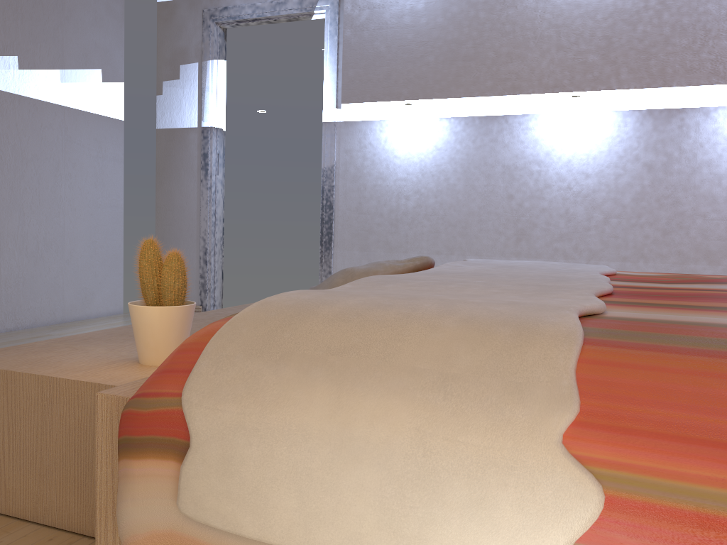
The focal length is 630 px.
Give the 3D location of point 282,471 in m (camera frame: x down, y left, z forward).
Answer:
(0.23, 0.09, 0.74)

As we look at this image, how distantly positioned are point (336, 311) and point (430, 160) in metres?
3.10

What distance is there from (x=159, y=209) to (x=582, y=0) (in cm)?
309

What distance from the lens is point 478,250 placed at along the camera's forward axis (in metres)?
3.76

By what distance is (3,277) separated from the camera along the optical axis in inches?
136

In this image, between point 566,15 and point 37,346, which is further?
point 566,15

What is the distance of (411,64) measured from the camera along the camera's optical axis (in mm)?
3628

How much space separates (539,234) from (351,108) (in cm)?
139

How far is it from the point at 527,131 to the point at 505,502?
3.26 meters

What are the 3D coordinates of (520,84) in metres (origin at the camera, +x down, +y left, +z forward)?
(-1.02, -0.85, 3.41)

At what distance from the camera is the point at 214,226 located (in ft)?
14.6

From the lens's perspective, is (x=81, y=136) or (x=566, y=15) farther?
(x=81, y=136)

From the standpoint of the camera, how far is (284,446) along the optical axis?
741 mm

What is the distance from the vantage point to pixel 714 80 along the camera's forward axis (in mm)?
3084

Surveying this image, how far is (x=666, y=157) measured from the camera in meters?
3.38

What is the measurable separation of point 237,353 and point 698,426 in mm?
541

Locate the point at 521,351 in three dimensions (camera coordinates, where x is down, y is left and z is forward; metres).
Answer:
(0.09, -0.19, 0.74)

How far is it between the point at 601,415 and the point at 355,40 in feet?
11.3

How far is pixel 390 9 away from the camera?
366cm

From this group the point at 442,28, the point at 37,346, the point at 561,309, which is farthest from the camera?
the point at 442,28

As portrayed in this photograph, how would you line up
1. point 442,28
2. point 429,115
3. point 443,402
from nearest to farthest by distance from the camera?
point 443,402
point 442,28
point 429,115

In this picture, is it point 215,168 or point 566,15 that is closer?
point 566,15

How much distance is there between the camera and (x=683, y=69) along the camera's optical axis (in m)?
3.13
